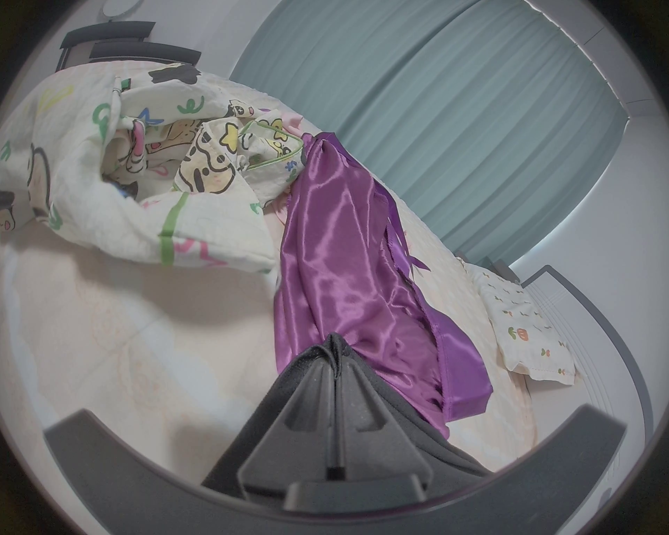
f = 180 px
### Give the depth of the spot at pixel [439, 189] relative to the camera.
1.082 m

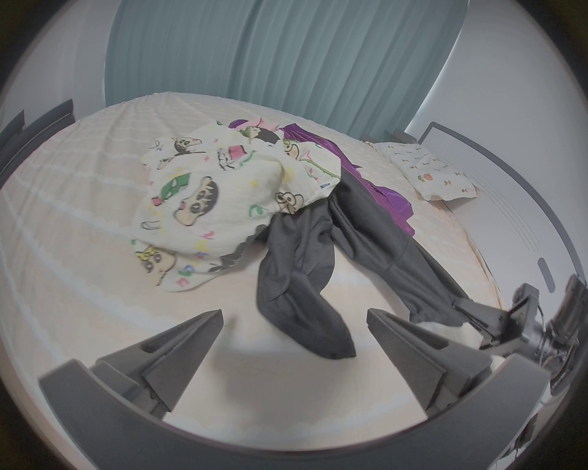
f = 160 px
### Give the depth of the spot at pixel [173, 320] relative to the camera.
0.102 m

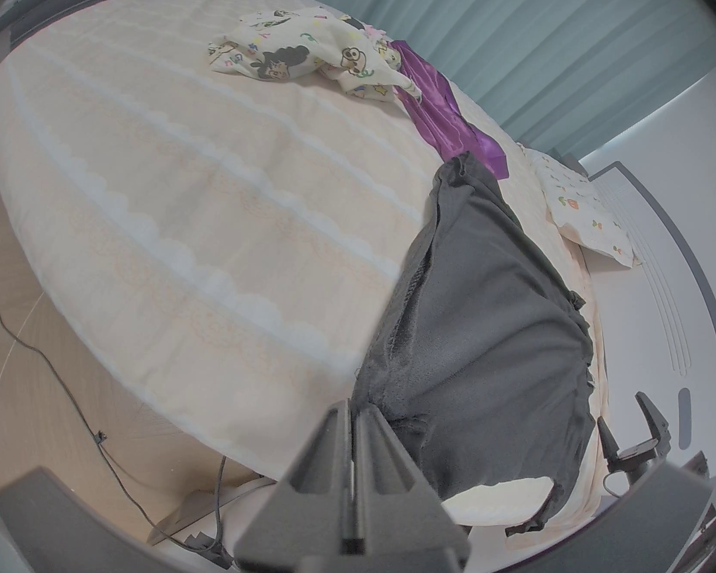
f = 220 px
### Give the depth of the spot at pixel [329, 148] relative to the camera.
0.187 m

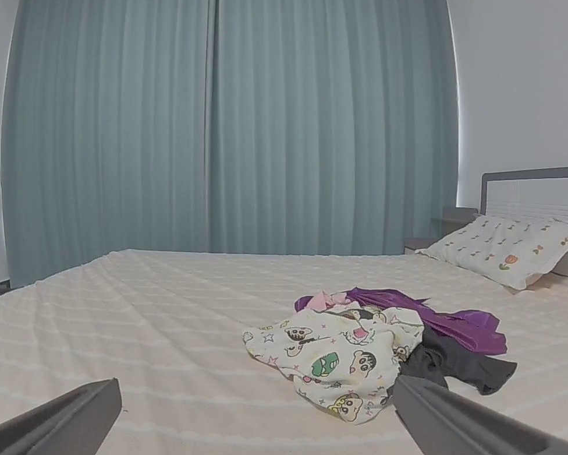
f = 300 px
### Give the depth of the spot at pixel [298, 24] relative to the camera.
1.736 m

